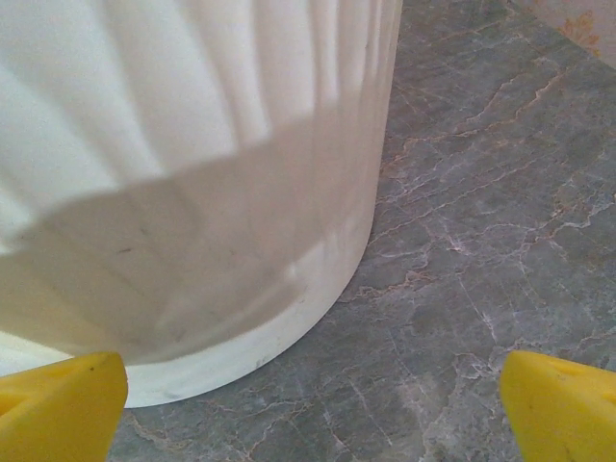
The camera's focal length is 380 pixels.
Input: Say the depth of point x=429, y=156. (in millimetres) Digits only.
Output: 223
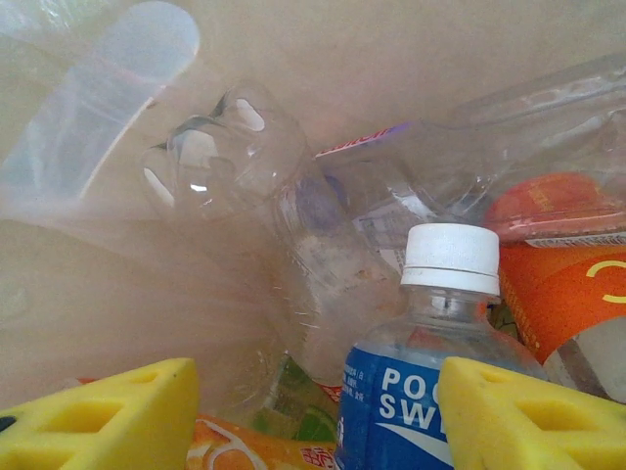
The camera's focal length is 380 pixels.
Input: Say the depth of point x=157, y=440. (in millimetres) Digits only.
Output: 71
